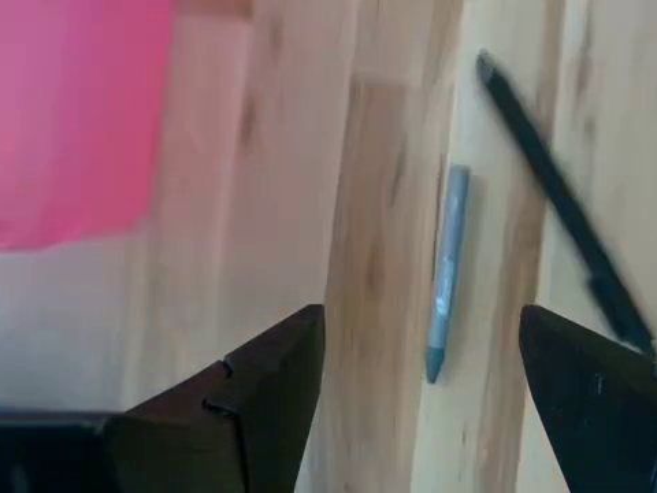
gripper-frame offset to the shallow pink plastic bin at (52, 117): Left by 152 millimetres, up by 45 millimetres and forward by 94 millimetres
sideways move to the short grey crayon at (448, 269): Right by 13 millimetres
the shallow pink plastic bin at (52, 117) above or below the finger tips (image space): Above
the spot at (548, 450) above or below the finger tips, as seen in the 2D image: Below
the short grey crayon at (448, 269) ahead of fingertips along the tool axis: 74 millimetres
